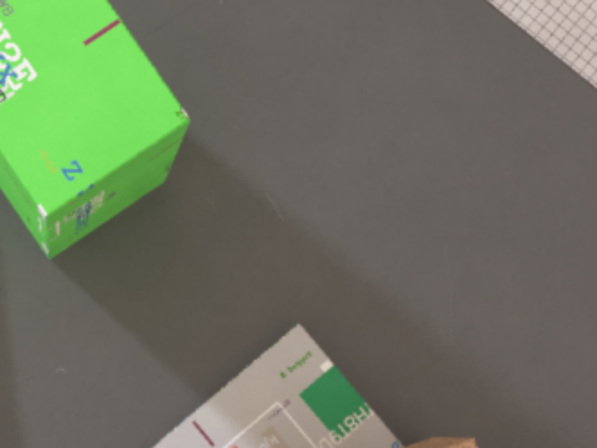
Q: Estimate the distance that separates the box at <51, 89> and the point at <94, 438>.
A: Around 21.5 cm.
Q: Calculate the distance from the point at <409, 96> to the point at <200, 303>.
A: Around 14.3 cm.
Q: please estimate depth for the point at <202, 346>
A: Around 79.5 cm.
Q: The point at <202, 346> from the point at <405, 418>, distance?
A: Around 10.2 cm.
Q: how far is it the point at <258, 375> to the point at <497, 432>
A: Around 11.7 cm.
